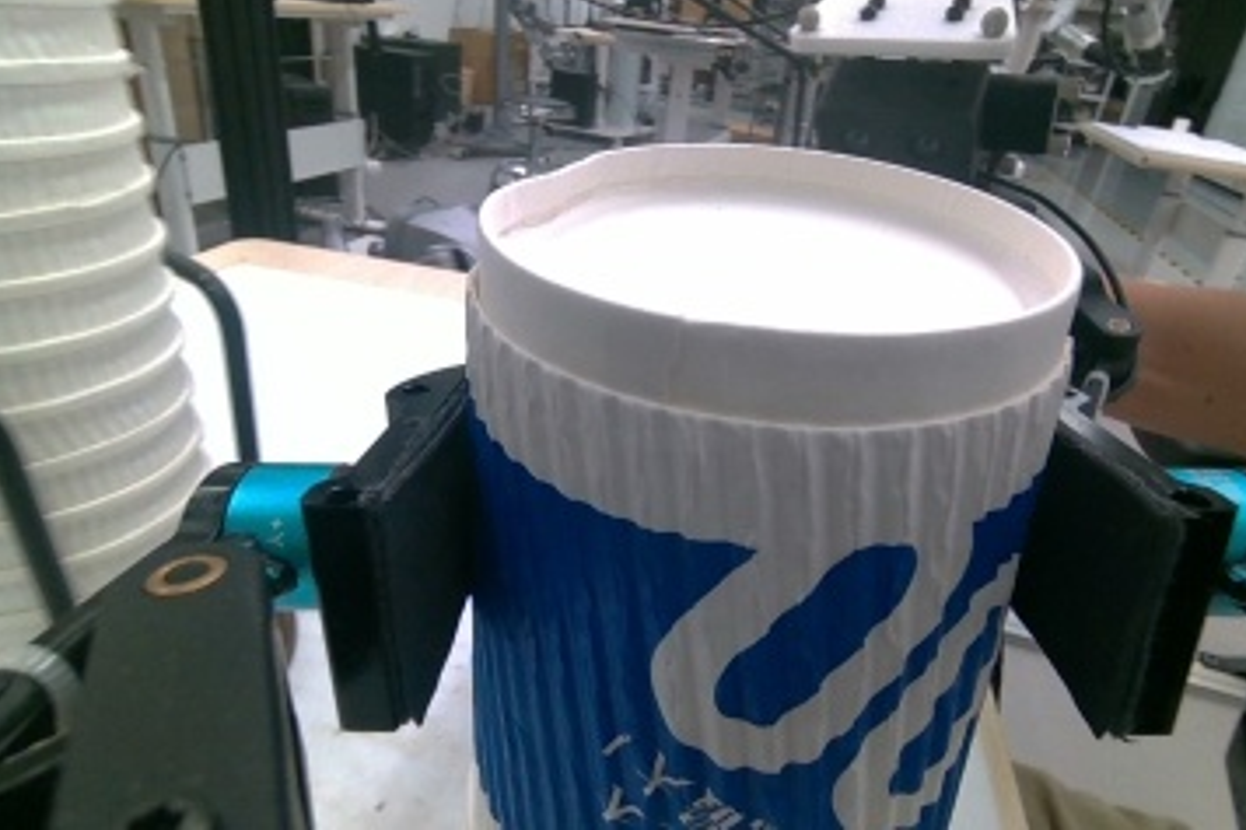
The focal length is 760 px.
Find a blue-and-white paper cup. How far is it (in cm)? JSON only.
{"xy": [768, 320], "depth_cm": 6.1}
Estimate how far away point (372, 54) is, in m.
3.430
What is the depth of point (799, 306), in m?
0.067
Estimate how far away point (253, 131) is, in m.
1.204
